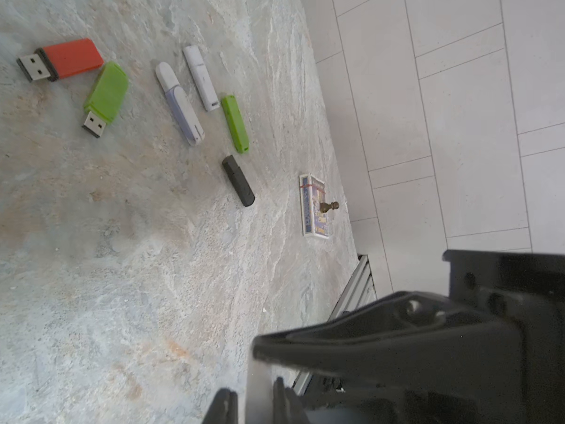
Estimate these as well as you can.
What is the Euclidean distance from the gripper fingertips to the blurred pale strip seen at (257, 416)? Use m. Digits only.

0.014

